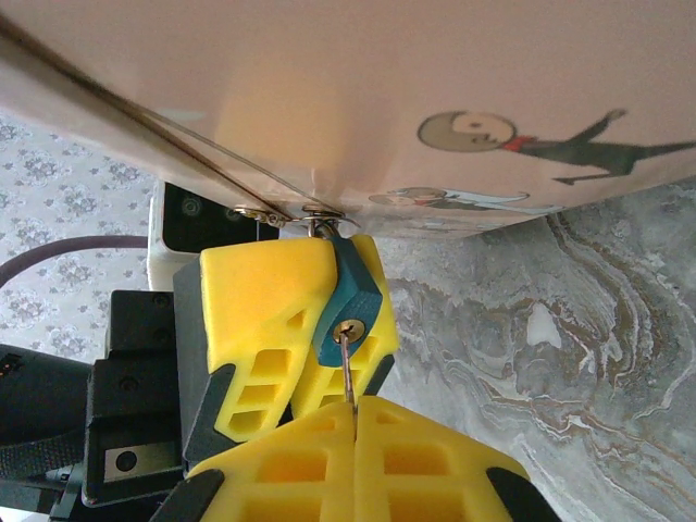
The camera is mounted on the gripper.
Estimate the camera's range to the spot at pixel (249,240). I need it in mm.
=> Approx. 171 mm.
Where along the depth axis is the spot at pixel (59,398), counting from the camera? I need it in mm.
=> Approx. 165 mm.
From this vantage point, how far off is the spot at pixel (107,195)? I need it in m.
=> Approx. 0.699 m.
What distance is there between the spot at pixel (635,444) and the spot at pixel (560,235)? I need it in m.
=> Approx. 0.073 m.
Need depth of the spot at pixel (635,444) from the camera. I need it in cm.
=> Approx. 12.6 cm.
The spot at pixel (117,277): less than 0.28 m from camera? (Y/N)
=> N.
